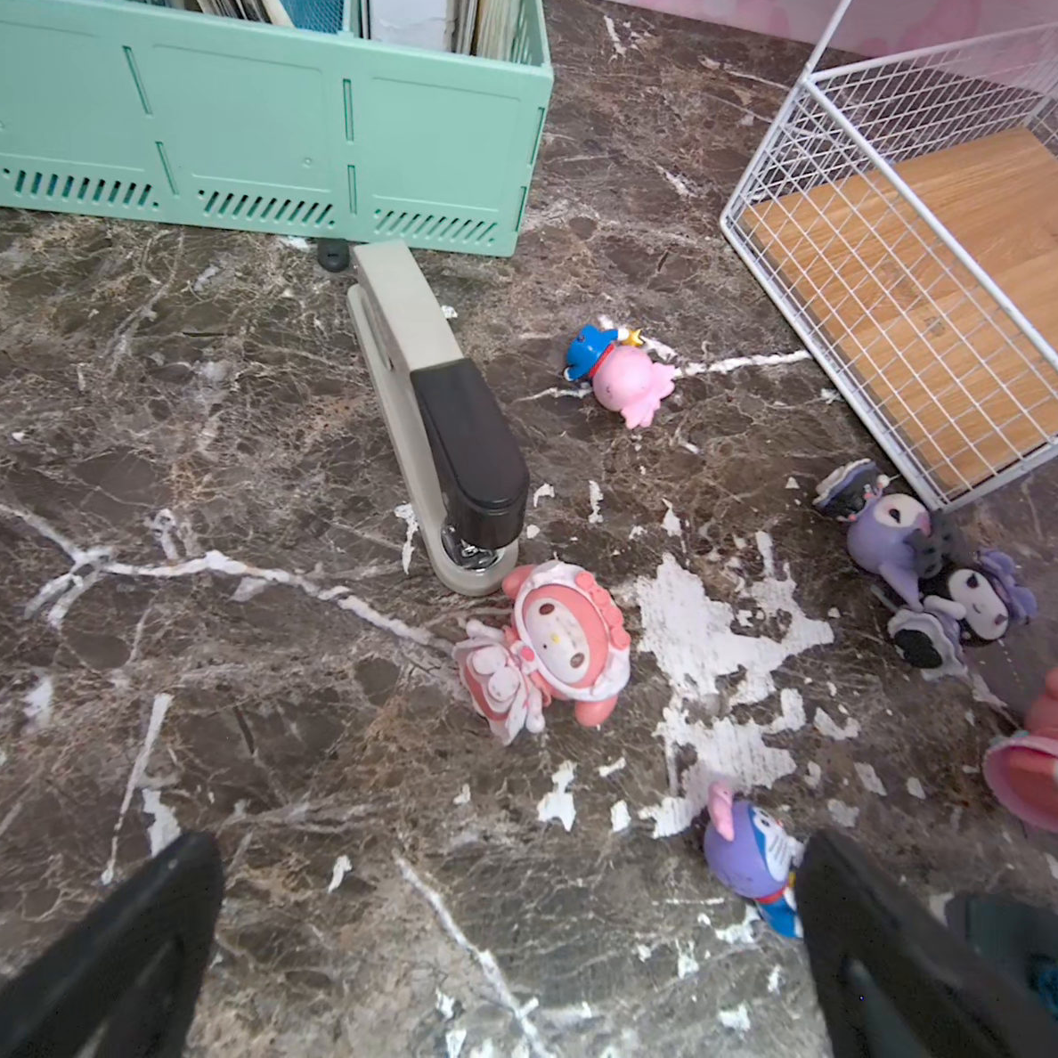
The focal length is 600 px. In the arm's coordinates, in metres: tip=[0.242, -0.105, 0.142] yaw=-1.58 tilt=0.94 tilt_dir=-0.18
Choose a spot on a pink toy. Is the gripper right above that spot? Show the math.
Pink toy: pixel (557, 651)
Spot straight below the gripper: (421, 845)
Gap right in the image ≈ 0.039 m
Gap up in the image ≈ 0.056 m
Image right, in the arm's axes = (cos(yaw), sin(yaw)) = (cos(-1.58), sin(-1.58)) = (-0.009, -1.000)
Image up, in the arm's axes = (-sin(yaw), cos(yaw)) = (1.000, -0.009)
Move = gap right · image right + gap up · image up = 0.039 · (-0.009, -1.000) + 0.056 · (1.000, -0.009) = (0.056, -0.040) m
New position = tip + move = (0.242, -0.105) + (0.056, -0.040) = (0.298, -0.145) m
Length of the move = √(0.056² + (-0.040)²) = 0.069 m
Lined up (within 0.02 m)? 0.069 ≥ 0.02, so no
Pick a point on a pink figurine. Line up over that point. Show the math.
Pink figurine: pixel (606, 358)
Spot straight below the gripper: (421, 845)
Gap right in the image ≈ 0.070 m
Gap up in the image ≈ 0.190 m
Image right, in the arm's axes = (cos(yaw), sin(yaw)) = (cos(-1.58), sin(-1.58)) = (-0.009, -1.000)
Image up, in the arm's axes = (-sin(yaw), cos(yaw)) = (1.000, -0.009)
Move = gap right · image right + gap up · image up = 0.070 · (-0.009, -1.000) + 0.190 · (1.000, -0.009) = (0.189, -0.072) m
New position = tip + move = (0.242, -0.105) + (0.189, -0.072) = (0.431, -0.177) m
Length of the move = √(0.189² + (-0.072)²) = 0.202 m
Already lined up (within 0.02 m)? 0.202 ≥ 0.02, so no
